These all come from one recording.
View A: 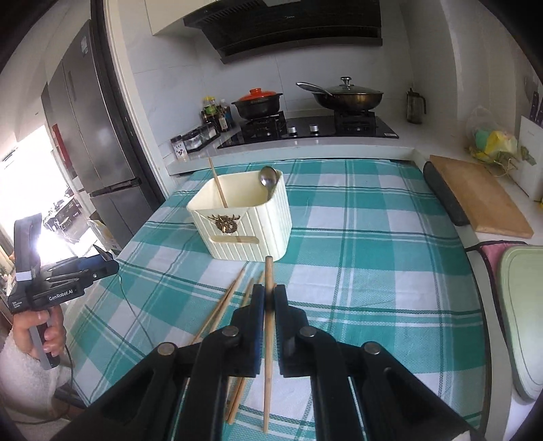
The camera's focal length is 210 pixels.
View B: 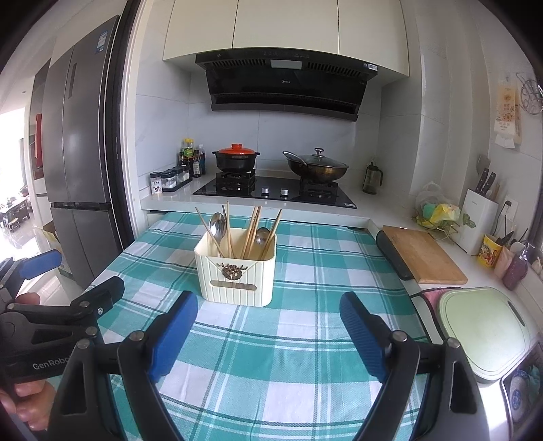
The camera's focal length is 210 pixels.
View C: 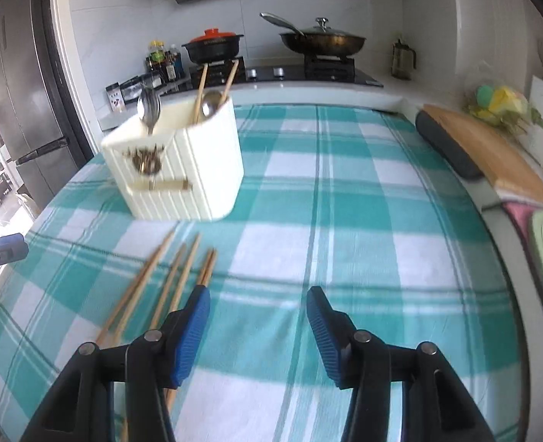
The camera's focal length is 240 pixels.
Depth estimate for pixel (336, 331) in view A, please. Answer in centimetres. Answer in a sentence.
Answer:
It's about 25.9 centimeters away.
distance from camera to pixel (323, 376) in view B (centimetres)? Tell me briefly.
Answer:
Looks like 29.2 centimeters.
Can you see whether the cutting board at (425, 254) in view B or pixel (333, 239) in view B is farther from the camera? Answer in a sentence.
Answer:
Pixel (333, 239) in view B is the farther one.
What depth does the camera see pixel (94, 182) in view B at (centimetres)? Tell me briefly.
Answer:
About 76.1 centimeters from the camera.
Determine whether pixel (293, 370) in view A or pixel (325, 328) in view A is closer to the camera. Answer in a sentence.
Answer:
The nearer one is pixel (293, 370) in view A.
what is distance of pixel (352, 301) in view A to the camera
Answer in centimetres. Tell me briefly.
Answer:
About 28.7 centimeters from the camera.
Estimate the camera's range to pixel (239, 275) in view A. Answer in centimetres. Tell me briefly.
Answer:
Roughly 37.3 centimeters from the viewpoint.
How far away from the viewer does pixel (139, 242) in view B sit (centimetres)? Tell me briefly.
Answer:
About 63.0 centimeters.
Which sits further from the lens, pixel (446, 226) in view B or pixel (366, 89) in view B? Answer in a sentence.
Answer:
It's pixel (366, 89) in view B.
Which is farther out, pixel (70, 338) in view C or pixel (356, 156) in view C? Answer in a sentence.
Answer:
That would be pixel (356, 156) in view C.
